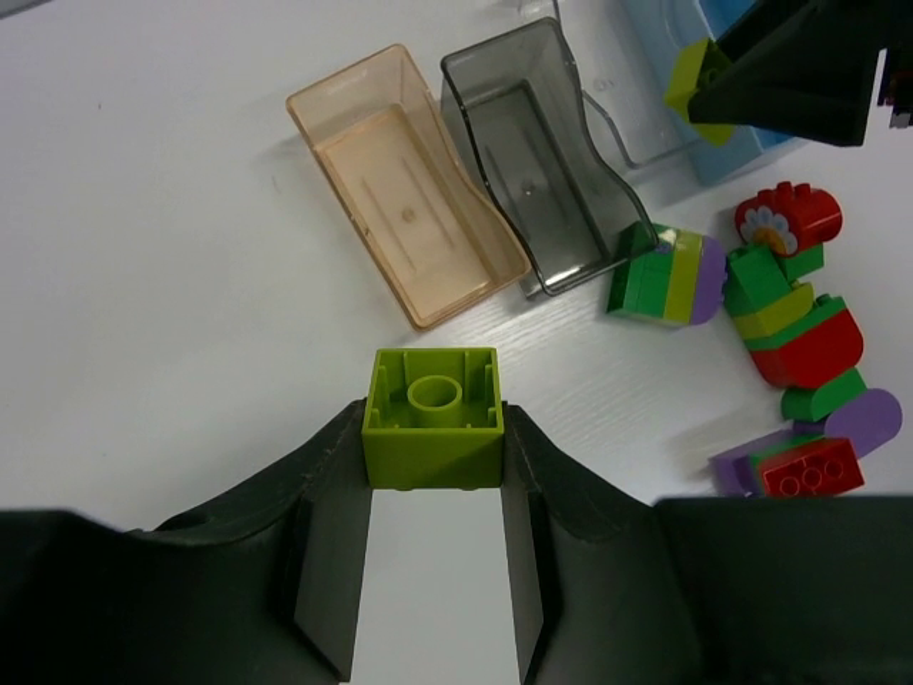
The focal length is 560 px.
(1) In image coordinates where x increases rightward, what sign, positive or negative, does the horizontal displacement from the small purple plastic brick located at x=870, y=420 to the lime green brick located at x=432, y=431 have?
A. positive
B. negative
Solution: B
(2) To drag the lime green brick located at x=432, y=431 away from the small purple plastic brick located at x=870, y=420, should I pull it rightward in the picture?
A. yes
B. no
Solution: B
